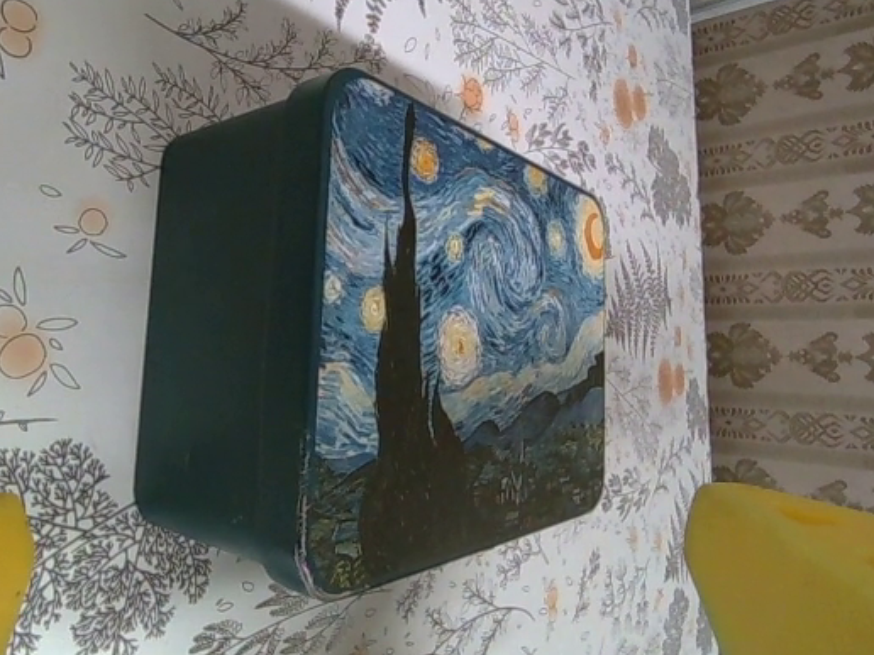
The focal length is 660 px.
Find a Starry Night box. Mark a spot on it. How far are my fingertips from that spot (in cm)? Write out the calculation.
Where the fingertips would meet: at (357, 518), depth ≈ 9.4 cm
Starry Night box: at (459, 327), depth ≈ 19.4 cm
Forward = object depth - fingertip depth = 19.4 - 9.4 = 10.0 cm
Right of the fingertips ≈ 3.2 cm
Down from the fingertips ≈ -1.9 cm
Distance = √(forward² + right² + down²) = √(10.0² + 3.2² + (-1.9)²) = 10.7 cm
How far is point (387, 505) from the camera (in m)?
0.165
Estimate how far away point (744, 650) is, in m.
0.081
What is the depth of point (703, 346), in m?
0.662
